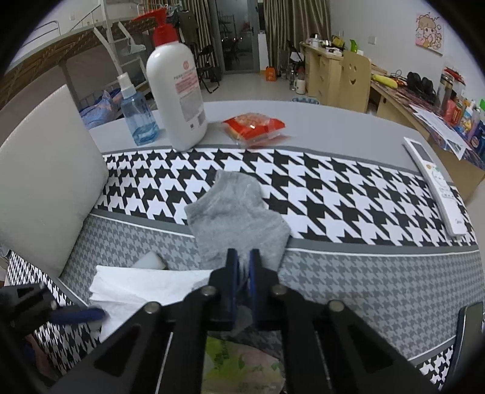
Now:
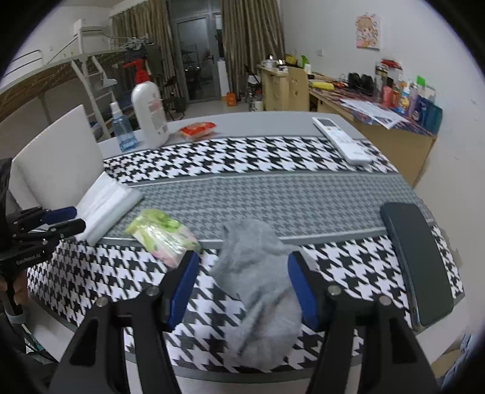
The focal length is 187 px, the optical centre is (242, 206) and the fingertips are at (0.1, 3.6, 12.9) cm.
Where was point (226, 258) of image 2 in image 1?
out of view
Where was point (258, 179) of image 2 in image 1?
[361, 263]
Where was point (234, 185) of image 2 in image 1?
[326, 269]
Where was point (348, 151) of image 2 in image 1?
[451, 216]
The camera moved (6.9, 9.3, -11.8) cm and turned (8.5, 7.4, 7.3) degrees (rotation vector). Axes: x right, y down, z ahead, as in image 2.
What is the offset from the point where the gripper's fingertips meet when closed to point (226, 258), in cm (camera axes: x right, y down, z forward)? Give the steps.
Match in image 1: out of view, so can't triangulate
Estimated depth ≈ 15.8 cm
Right of the camera ≈ -1.4 cm
Down from the camera ≈ 4.6 cm
Offset = (right, down, depth) - fingertips = (-1.4, 4.6, 15.8) - (0.1, 3.6, 12.9) = (-1.5, 1.0, 2.9) cm
Would the fingertips close on that exact spot? no
